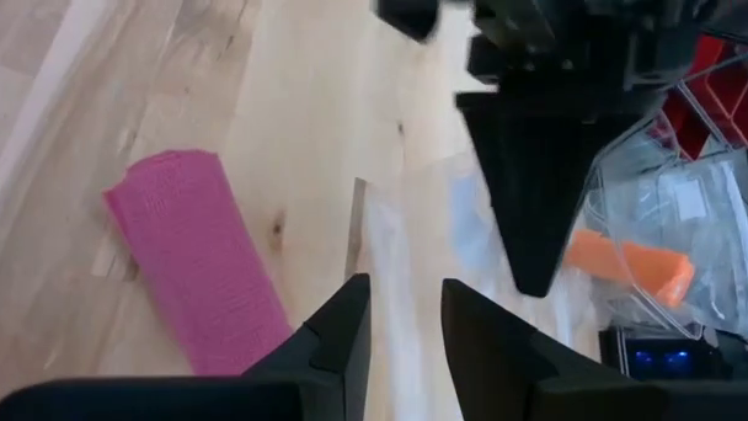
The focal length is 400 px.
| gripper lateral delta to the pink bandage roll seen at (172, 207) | 10 centimeters left |
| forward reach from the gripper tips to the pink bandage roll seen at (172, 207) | 7 centimeters |
